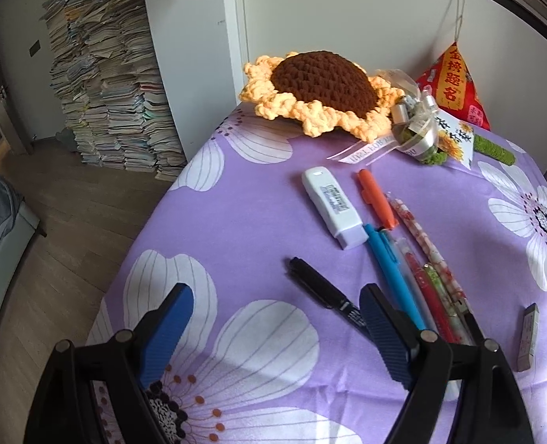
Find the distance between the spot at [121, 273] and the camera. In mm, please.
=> It's 164 mm away.
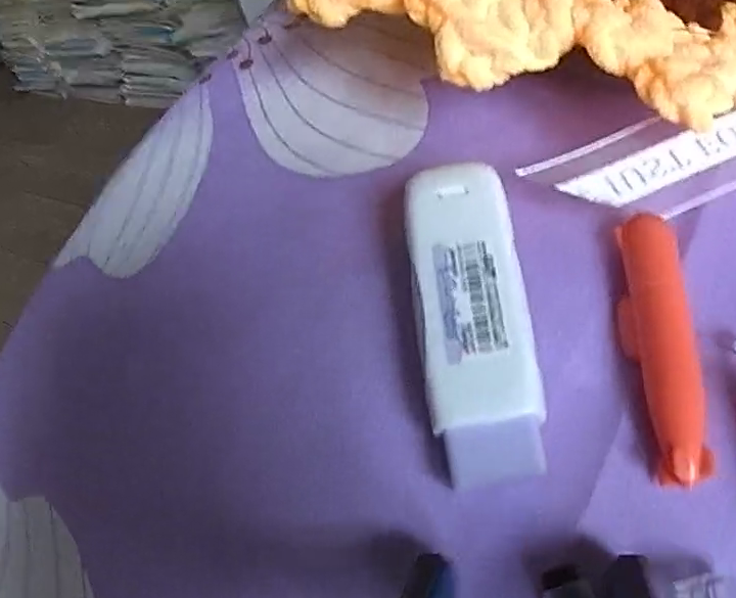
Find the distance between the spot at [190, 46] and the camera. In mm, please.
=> It's 908 mm away.
